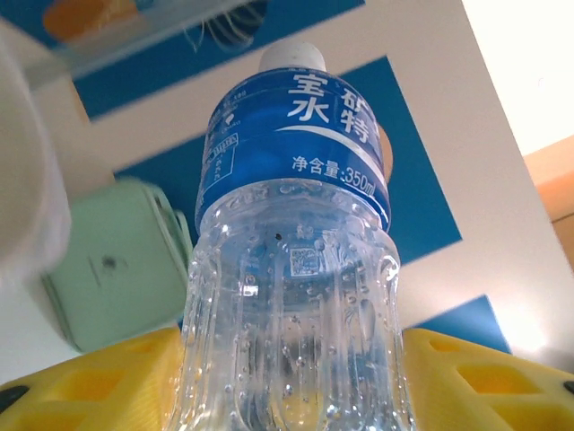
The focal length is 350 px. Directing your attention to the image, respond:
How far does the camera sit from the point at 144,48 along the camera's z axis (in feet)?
2.346

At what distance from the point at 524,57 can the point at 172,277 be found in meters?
2.089

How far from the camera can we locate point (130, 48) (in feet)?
2.320

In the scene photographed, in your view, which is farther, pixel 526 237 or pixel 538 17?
pixel 538 17

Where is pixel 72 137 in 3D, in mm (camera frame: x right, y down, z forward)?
(-443, -159, 719)

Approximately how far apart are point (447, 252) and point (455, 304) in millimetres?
111

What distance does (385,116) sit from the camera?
72.6 cm

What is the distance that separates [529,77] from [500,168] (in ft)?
4.912

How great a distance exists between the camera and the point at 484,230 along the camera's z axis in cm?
73.1

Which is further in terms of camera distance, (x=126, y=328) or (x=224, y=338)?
(x=126, y=328)

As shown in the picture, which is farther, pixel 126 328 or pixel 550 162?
pixel 550 162

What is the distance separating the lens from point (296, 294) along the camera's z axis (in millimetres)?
86

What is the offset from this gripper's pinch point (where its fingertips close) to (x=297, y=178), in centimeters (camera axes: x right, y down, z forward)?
(0.1, -4.5, 0.6)

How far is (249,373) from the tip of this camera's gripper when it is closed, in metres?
0.016

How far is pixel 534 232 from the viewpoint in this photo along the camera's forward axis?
0.730m

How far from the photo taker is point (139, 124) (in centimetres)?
72.0

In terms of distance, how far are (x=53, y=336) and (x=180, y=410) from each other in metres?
0.613

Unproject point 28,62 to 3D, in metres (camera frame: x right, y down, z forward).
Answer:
(-0.504, -0.296, 0.678)

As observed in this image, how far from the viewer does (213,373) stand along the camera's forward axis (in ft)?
0.273

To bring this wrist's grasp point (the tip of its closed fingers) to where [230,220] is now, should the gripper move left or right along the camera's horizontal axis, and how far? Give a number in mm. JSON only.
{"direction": "left", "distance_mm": 18}

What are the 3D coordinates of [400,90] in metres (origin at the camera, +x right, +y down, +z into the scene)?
(0.233, -0.257, 0.724)

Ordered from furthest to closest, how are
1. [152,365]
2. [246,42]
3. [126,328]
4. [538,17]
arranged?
[538,17]
[246,42]
[126,328]
[152,365]

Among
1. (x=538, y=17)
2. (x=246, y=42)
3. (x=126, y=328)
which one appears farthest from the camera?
(x=538, y=17)

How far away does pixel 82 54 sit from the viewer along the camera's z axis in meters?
0.694

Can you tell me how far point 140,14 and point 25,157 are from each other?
0.588 meters

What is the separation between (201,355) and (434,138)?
0.744 m

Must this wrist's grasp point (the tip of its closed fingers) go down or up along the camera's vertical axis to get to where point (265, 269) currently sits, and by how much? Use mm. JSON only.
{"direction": "up", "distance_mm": 21}
